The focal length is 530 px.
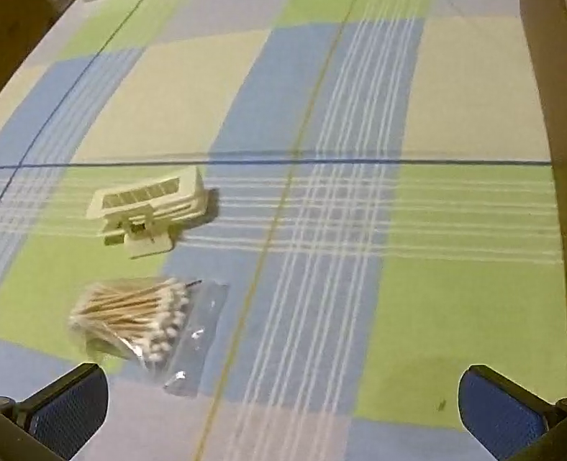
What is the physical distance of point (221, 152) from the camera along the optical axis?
405 millimetres

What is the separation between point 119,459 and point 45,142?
0.339m

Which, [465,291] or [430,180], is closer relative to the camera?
[465,291]

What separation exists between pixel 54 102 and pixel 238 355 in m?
0.385

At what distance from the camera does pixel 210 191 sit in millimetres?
383

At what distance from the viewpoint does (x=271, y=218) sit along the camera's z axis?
1.153 feet

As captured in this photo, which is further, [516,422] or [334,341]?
[334,341]

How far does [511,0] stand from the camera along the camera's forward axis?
426 millimetres

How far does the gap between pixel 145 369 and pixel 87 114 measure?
0.968 ft

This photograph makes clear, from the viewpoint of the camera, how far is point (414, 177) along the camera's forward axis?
1.112 ft

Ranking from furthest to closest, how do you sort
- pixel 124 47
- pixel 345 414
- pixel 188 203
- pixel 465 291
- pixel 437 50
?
1. pixel 124 47
2. pixel 437 50
3. pixel 188 203
4. pixel 465 291
5. pixel 345 414

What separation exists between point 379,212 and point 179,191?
0.432 feet

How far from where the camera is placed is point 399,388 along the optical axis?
25.8cm

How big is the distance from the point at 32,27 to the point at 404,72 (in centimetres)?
126.1

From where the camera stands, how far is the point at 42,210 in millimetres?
429

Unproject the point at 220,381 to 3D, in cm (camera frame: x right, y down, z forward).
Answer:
(-3.5, 8.3, 28.8)

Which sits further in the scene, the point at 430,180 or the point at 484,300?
the point at 430,180

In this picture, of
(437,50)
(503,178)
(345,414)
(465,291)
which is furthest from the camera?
(437,50)

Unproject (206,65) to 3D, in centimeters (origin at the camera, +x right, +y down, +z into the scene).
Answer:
(-7.2, -15.3, 48.5)

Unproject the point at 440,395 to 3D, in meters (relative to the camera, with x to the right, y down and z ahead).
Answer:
(0.077, 0.081, 0.249)

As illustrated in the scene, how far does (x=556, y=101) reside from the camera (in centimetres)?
27.7

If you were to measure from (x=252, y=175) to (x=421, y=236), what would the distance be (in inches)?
5.16

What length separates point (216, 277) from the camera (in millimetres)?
335
